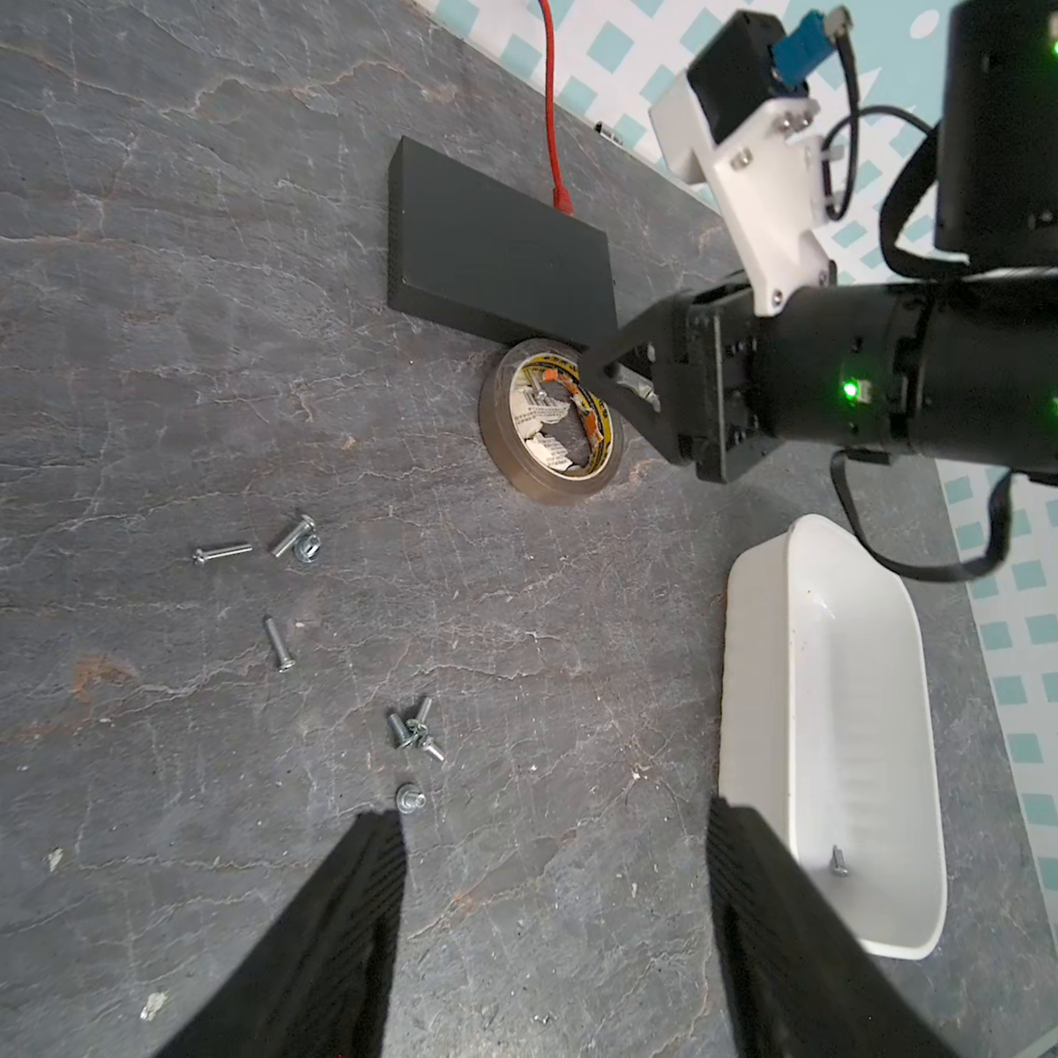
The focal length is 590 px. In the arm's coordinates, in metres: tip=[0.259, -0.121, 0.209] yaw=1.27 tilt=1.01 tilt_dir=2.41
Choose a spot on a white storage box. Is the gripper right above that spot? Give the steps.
White storage box: pixel (824, 674)
Going straight down, the gripper lands at: (285, 811)
Gap right in the picture ~ 0.394 m
Gap up in the picture ~ 0.088 m
Picture right, in the arm's axes = (cos(yaw), sin(yaw)) = (cos(1.27), sin(1.27)) = (0.296, 0.955)
Picture up, in the arm's axes = (-sin(yaw), cos(yaw)) = (-0.955, 0.296)
Move = gap right * picture right + gap up * picture up = 0.394 * (0.296, 0.955) + 0.088 * (-0.955, 0.296) = (0.033, 0.402) m
Target = tip + move = (0.259, -0.121) + (0.033, 0.402) = (0.292, 0.281) m
Distance to move = sqrt(0.033**2 + 0.402**2) = 0.403 m
Lined up (within 0.02 m)? 0.403 >= 0.02, so no
